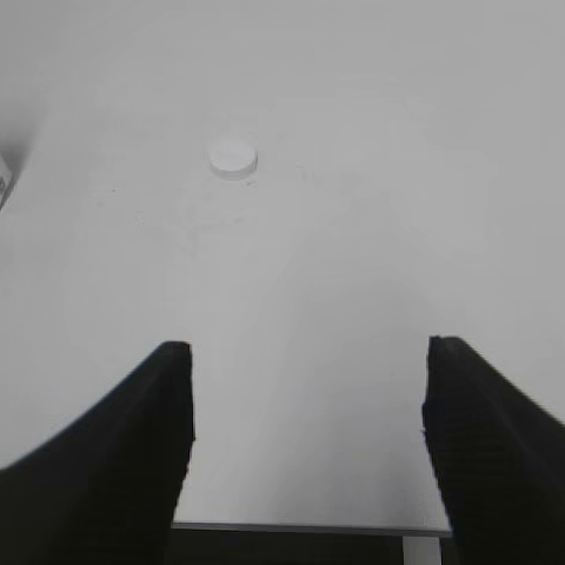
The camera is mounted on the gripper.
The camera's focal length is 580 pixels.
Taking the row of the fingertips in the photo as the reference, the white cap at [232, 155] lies above it.
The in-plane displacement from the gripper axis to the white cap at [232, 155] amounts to 0.058 m to the left and 0.044 m down.
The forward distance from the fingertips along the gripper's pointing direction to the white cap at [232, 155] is 0.366 m.
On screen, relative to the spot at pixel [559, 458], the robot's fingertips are higher.
